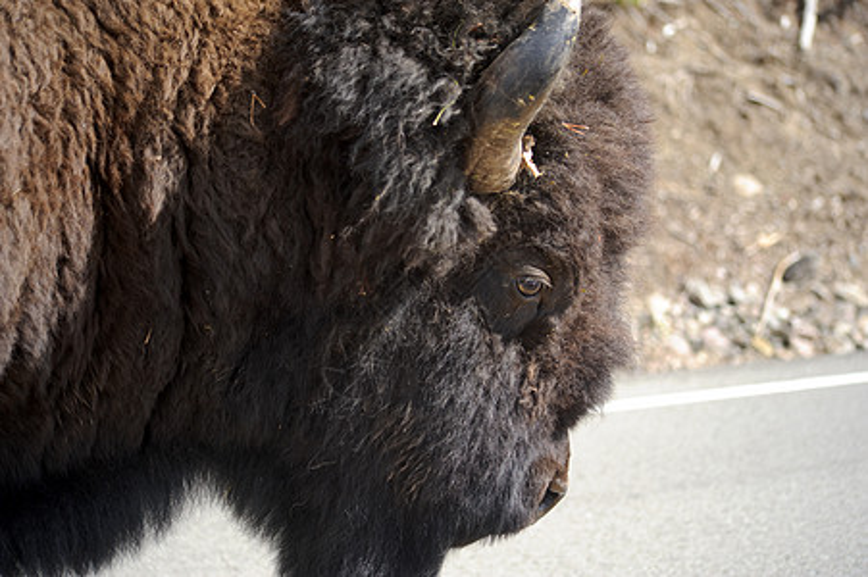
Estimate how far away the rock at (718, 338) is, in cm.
741.0
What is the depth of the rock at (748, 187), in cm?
974.2
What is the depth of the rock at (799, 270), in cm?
840.6
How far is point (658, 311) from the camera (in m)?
7.703
